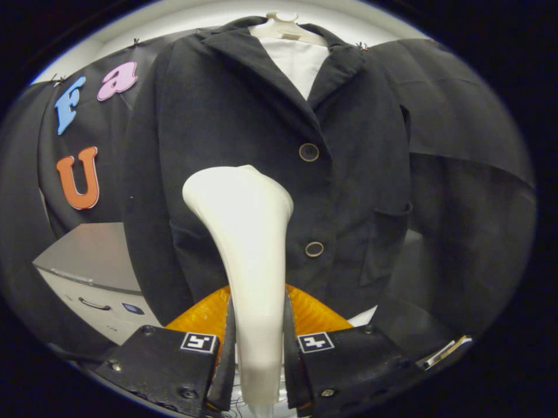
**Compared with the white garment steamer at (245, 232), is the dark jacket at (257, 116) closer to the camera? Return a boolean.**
False

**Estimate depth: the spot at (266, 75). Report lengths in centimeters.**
Roughly 14.2 centimeters

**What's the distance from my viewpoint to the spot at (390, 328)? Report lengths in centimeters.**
Roughly 70.9 centimeters

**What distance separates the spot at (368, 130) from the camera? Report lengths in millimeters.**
Roughly 208 millimeters

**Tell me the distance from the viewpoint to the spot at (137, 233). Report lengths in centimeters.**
Roughly 16.7 centimeters

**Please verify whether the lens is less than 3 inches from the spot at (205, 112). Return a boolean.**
False

